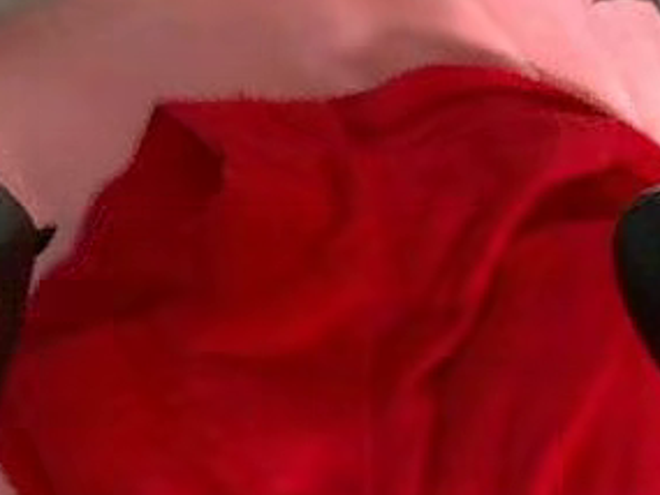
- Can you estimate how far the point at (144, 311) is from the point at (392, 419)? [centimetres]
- 4.6 centimetres
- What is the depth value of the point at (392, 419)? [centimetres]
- 15.8 centimetres
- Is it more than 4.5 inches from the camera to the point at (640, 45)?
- yep
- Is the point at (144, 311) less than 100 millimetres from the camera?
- nope
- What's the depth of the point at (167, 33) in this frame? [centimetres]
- 19.5 centimetres
